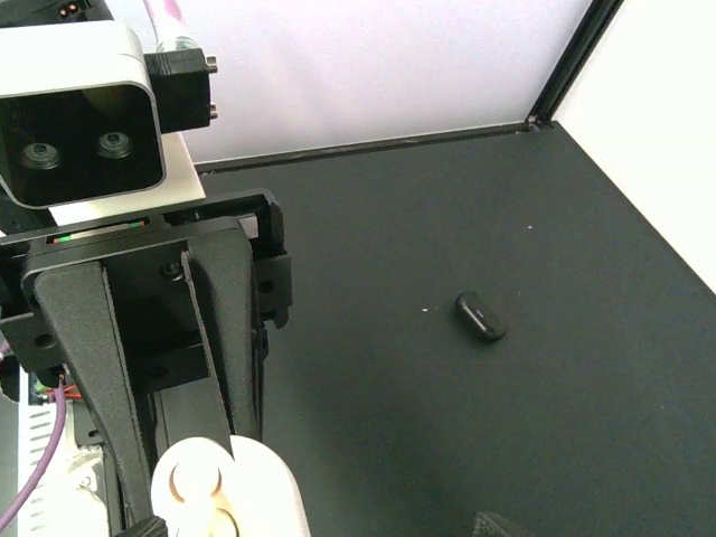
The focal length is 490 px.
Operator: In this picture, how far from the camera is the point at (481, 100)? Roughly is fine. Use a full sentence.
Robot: From the lens, the point at (481, 100) is about 84 centimetres away.
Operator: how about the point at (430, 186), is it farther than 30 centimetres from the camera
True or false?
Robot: True.
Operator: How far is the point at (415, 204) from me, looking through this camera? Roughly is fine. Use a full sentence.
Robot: The point at (415, 204) lies at roughly 69 centimetres from the camera.
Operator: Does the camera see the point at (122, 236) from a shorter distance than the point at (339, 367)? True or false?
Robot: True.
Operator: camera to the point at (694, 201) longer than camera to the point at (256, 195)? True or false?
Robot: True.
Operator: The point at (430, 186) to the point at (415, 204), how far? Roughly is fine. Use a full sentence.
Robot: Measured in 3D, the distance from the point at (430, 186) to the point at (415, 204) is 5 centimetres.
